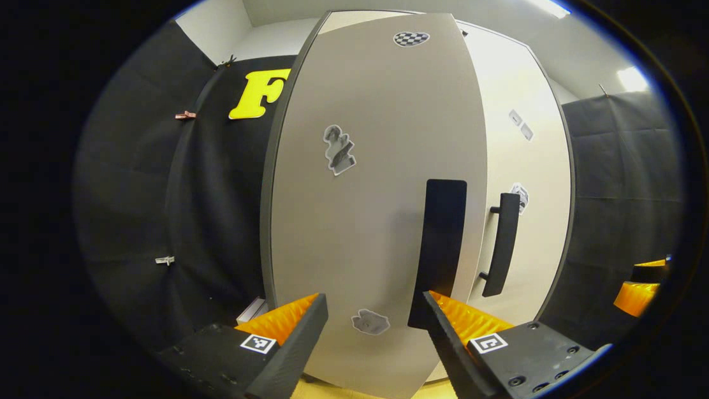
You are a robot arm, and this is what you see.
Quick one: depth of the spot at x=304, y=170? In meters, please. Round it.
Roughly 0.24 m.

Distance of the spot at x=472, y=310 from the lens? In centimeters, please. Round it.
Roughly 9 cm.

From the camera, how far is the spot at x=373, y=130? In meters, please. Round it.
Roughly 0.20 m.

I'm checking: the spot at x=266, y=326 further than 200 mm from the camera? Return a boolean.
False

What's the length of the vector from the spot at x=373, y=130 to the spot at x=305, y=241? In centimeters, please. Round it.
Roughly 16 cm.

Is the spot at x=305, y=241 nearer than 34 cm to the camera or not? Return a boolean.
True

